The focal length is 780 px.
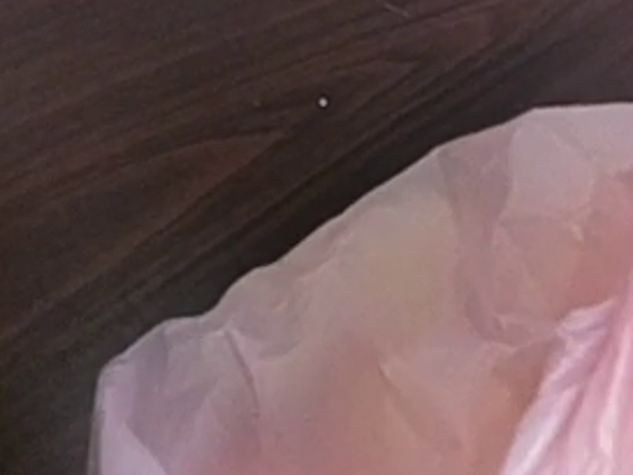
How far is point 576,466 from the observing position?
0.107 metres

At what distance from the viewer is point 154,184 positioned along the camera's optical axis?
303 mm

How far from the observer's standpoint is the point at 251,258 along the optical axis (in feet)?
0.970

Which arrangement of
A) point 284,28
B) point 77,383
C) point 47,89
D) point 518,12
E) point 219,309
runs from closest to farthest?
1. point 77,383
2. point 219,309
3. point 47,89
4. point 284,28
5. point 518,12

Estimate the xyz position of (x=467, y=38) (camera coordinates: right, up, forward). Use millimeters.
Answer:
(75, 102, 383)

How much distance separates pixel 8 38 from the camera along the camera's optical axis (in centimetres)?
32.1

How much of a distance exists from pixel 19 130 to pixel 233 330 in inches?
4.83

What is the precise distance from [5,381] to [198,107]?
0.138m

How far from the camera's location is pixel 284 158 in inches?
12.67

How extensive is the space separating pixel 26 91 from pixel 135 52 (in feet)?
0.169

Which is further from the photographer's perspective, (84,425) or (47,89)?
(47,89)

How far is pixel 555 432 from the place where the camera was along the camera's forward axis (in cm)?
11.3

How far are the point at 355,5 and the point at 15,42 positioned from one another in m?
0.164

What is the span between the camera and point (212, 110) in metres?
0.326

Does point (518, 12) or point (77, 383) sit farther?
point (518, 12)

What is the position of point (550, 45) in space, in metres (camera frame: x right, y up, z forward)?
(0.124, 0.104, 0.396)

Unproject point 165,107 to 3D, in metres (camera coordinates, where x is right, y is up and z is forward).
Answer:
(-0.064, 0.054, 0.321)

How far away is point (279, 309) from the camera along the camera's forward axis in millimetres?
271

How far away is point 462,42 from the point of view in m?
0.380

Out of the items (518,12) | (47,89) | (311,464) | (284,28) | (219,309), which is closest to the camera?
(311,464)

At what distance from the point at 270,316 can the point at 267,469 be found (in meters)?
0.056

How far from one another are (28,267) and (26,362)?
1.43 inches

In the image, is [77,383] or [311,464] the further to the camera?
[77,383]
